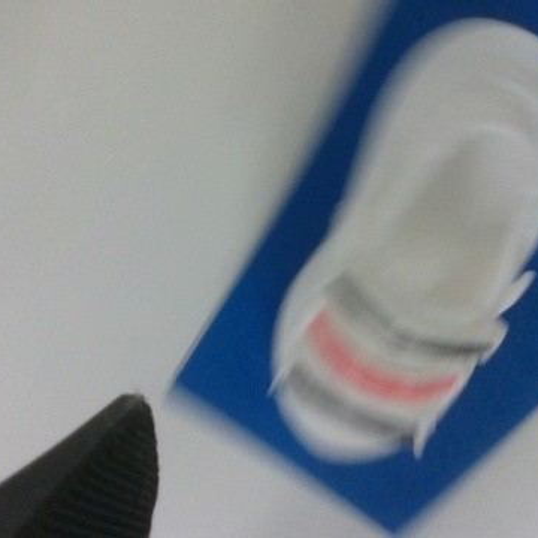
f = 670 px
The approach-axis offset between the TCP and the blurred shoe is 7.8 cm.
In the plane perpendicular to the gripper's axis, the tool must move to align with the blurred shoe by 2.8 cm right and 1.6 cm up.
